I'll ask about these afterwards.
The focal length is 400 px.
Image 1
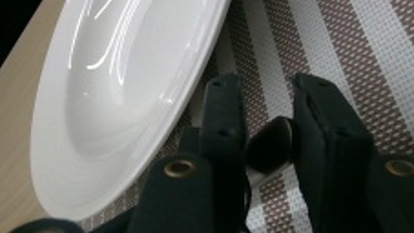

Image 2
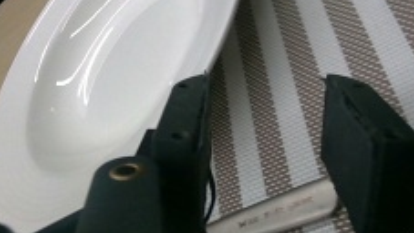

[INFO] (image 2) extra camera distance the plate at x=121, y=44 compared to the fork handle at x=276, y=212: 129 millimetres
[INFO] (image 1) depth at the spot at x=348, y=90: 123 millimetres
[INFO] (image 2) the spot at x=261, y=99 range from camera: 172 millimetres
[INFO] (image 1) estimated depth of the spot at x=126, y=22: 271 millimetres
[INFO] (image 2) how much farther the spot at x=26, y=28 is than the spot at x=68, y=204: 261 millimetres
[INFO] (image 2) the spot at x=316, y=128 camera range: 148 millimetres
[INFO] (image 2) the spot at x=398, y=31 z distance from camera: 139 millimetres
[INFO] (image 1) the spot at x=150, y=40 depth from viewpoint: 241 millimetres
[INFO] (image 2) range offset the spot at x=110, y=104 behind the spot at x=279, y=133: 91 millimetres
